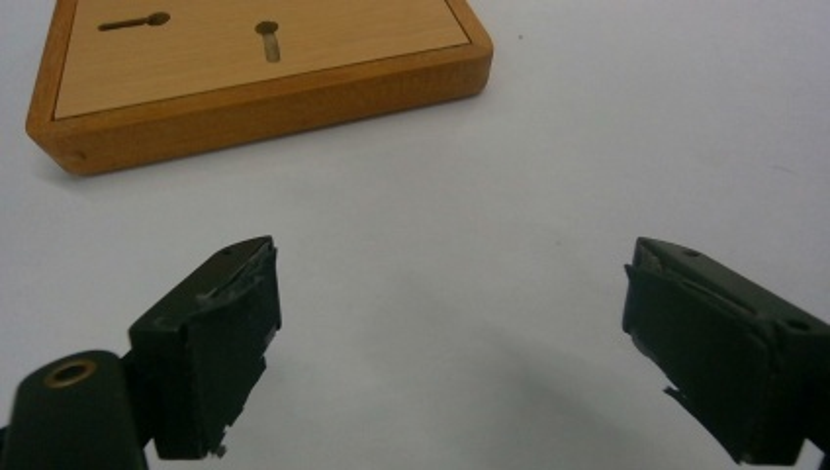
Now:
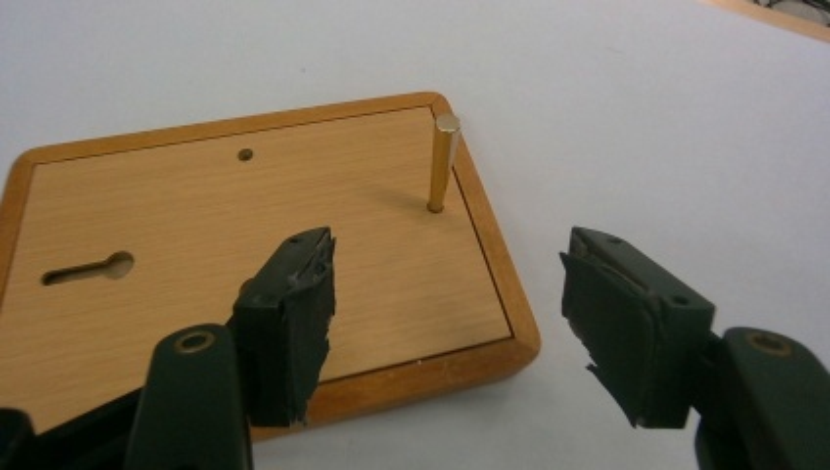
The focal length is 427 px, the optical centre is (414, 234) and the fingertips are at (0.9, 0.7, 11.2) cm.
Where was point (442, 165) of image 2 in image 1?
out of view
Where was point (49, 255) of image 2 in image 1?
[102, 11]
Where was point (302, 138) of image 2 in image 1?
out of view
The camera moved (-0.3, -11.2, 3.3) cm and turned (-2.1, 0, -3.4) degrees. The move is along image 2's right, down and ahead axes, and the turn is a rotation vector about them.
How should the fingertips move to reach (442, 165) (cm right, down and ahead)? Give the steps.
In image 1: out of view, so can't triangulate
Estimated depth: about 13.3 cm
Right of the camera = (x - centre x) * depth / focal length = (442 - 414) * 13.3 / 427 = 0.9 cm
Down from the camera = (y - centre y) * depth / focal length = (165 - 234) * 13.3 / 427 = -2.1 cm
From the fingertips = (right, down, depth) - fingertips = (0.9, -2.1, 13.3) - (0.9, 0.7, 11.2) = (0.0, -2.8, 2.1) cm
Between the fingers? no
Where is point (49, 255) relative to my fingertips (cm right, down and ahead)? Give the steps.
In image 1: (102, 11)
Lens distortion: small
With the camera's turn undone = (102, 11) rotated by (2.1, 0, 3.4) degrees = (110, -28)
Disparity in y = -28 - 255 = -283 px
Pixels from centre = -28 - 234 = -262 px
Depth = (focal length * move down - pixels from centre * move ahead) / disparity = (427 * (-11.2) - (-262) * 3.3) / (-283) = (-4782.4 - (-864.6)) / (-283) = -3917.8 / (-283) = 13.8 cm
Right of the camera = (x - centre x) * depth / focal length = (49 - 414) * 13.8 / 427 = -11.8 cm
Down from the camera = (y - centre y) * depth / focal length = (255 - 234) * 13.8 / 427 = 0.7 cm
From the fingertips = (right, down, depth) - fingertips = (-11.8, 0.7, 13.8) - (0.9, 0.7, 11.2) = (-12.7, 0.0, 2.6) cm
Between the fingers? no
